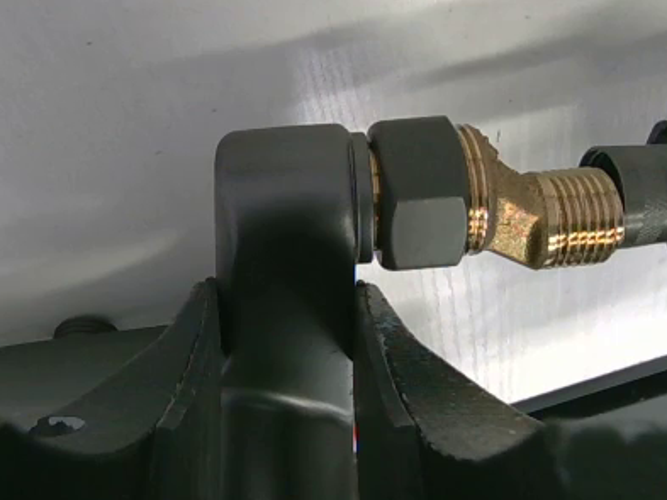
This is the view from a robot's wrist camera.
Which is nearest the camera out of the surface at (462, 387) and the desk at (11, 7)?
surface at (462, 387)
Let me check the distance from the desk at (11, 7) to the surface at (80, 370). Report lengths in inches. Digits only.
3.7
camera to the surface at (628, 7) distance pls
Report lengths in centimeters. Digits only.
15.3
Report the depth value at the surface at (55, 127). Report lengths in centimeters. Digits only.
14.2
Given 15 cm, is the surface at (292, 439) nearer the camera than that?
Yes.
